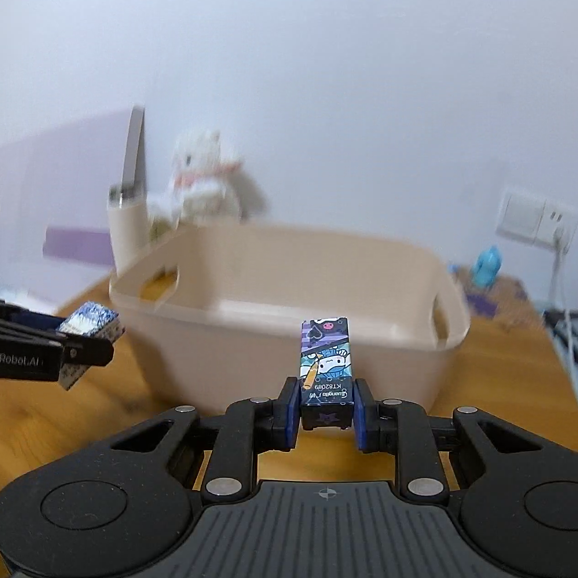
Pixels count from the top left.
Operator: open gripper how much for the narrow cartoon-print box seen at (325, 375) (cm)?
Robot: 2.0
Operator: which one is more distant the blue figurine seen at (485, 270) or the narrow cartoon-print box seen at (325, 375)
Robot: blue figurine
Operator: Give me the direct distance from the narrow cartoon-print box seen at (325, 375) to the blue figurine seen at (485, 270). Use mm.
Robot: 518
